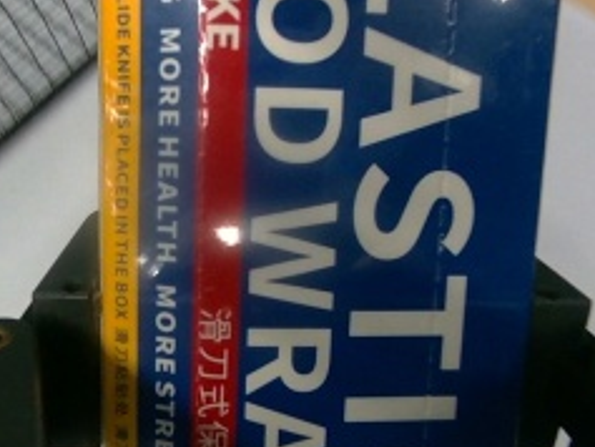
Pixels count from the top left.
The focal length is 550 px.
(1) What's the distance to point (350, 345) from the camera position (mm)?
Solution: 62 millimetres or so.
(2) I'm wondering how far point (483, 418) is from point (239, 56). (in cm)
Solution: I get 4.9 centimetres.
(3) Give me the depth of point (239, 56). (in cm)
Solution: Depth: 5.6 centimetres.
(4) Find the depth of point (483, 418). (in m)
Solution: Looks like 0.066 metres.
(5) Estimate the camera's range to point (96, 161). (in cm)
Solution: Depth: 27.7 centimetres.
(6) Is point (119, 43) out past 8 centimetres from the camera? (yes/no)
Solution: no
